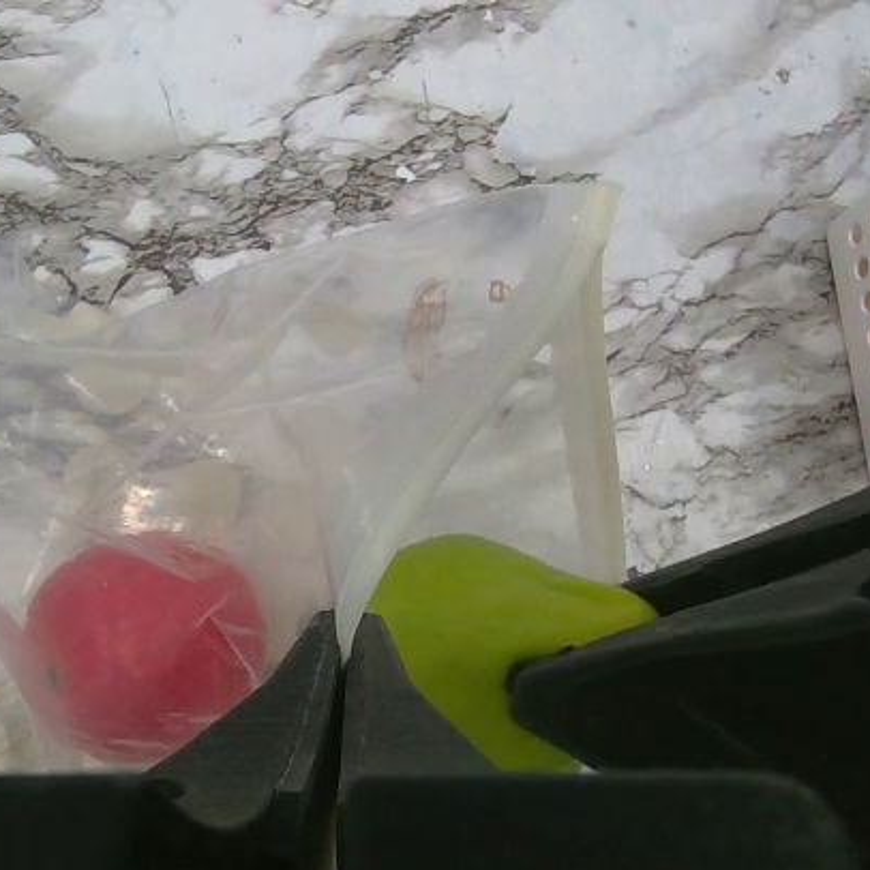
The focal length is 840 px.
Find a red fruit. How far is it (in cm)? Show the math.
Location: (146, 631)
Endpoints: (48, 710), (236, 568)
Size in the image = √((236 − 48)² + (710 − 568)²) = 236 px
Real size ≈ 7.3 cm
Depth = focal length × real size / size in the image = 840 × 7.3 / 236 = 26.0 cm
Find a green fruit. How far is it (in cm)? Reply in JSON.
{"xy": [470, 605], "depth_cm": 16.5}
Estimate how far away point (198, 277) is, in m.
0.346
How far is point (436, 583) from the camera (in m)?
0.172
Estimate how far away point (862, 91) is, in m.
0.387
